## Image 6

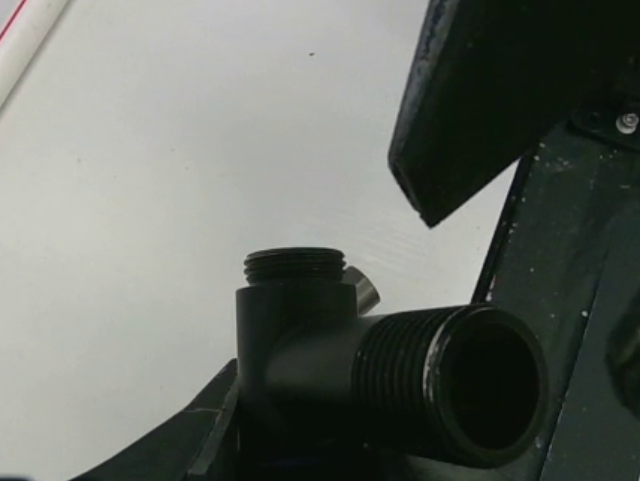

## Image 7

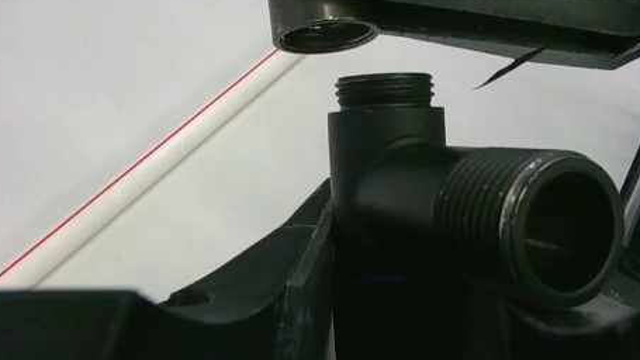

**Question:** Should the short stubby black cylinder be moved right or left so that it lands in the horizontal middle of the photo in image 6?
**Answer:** left

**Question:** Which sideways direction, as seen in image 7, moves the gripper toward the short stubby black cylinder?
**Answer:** right

